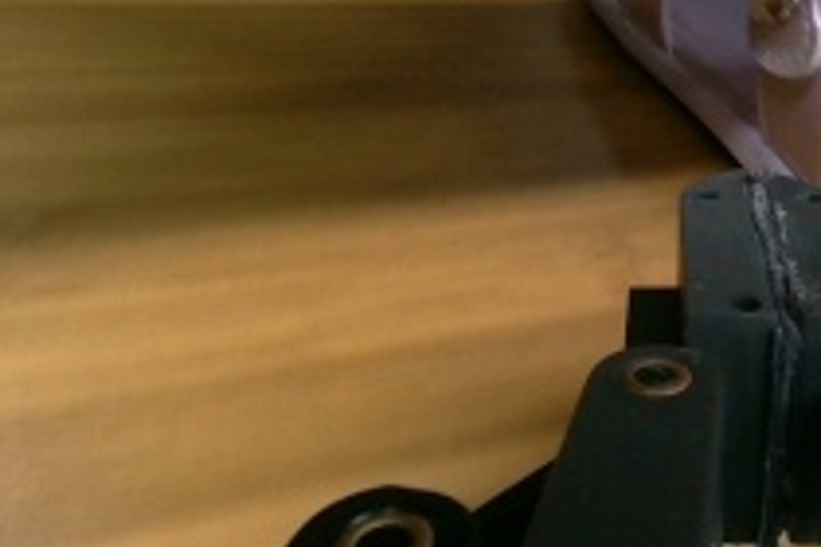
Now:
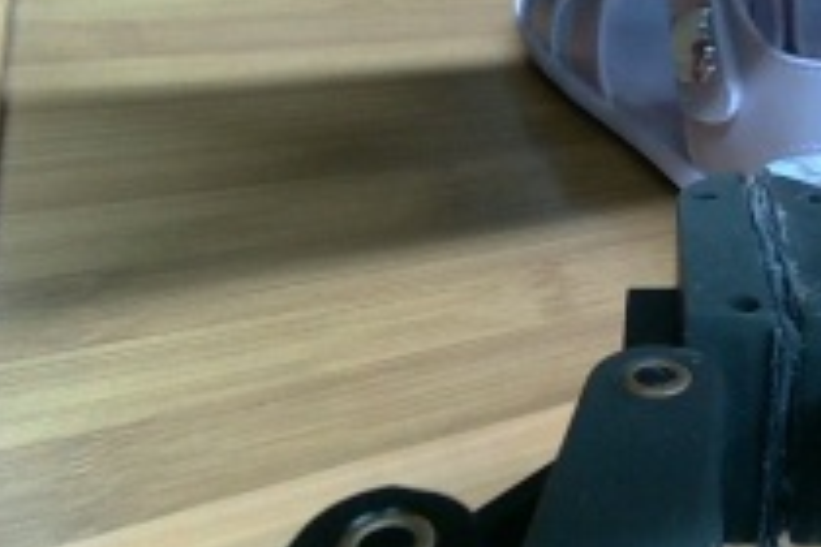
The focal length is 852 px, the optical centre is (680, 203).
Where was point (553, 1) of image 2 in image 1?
out of view
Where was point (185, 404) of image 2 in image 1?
[136, 386]
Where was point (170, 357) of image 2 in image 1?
[122, 322]
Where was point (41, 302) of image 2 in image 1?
out of view
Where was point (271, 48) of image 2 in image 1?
out of view
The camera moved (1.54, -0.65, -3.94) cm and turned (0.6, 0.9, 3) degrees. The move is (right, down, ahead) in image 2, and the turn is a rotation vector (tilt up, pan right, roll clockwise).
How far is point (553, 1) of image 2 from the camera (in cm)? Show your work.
Same point in image 1: out of view, so can't triangulate
Estimated depth: about 24.6 cm
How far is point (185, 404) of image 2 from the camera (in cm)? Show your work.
Same point in image 1: (136, 386)
Lens distortion: small
Without the rotation = (136, 386) rotated by (-0.6, -0.9, -3) degrees = (126, 426)
Disparity in x = 126 - 185 = -59 px
Pixels from centre = 126 - 680 = -554 px
Depth = (focal length * move right - pixels from centre * move ahead) / disparity = (852 * 1.54 - (-554) * (-3.94)) / (-59) = (1312.08 - 2182.76) / (-59) = -870.68 / (-59) = 14.8 cm
